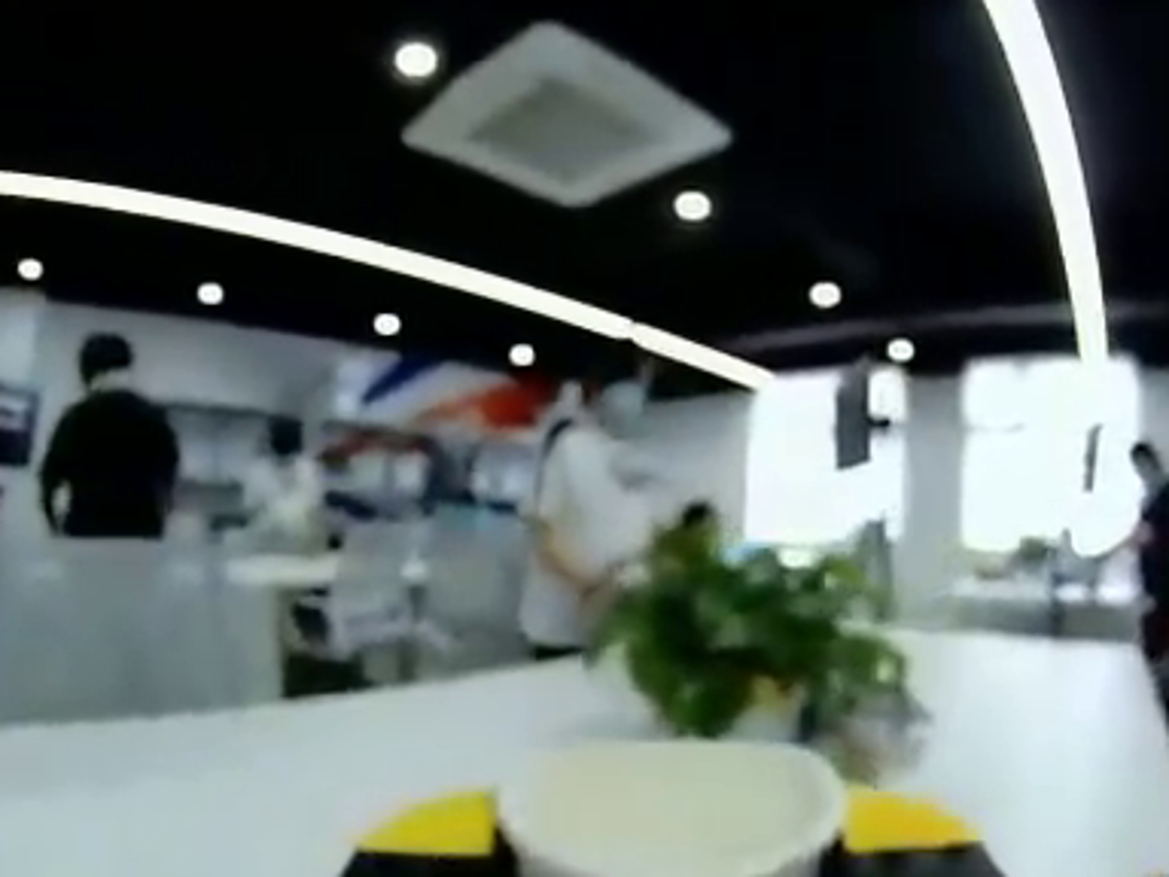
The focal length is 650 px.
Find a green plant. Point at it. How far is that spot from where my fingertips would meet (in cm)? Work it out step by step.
Where the fingertips would meet: at (635, 768), depth ≈ 12.4 cm
Green plant: at (719, 634), depth ≈ 67.3 cm
Forward = object depth − fingertip depth = 67.3 − 12.4 = 54.9 cm
Right of the fingertips ≈ 7.8 cm
Down from the fingertips ≈ 7.2 cm
Total distance = √(forward² + right² + down²) = √(54.9² + 7.8² + 7.2²) = 55.9 cm
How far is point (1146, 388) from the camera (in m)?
3.932
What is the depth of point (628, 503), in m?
1.624
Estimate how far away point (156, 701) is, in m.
0.747
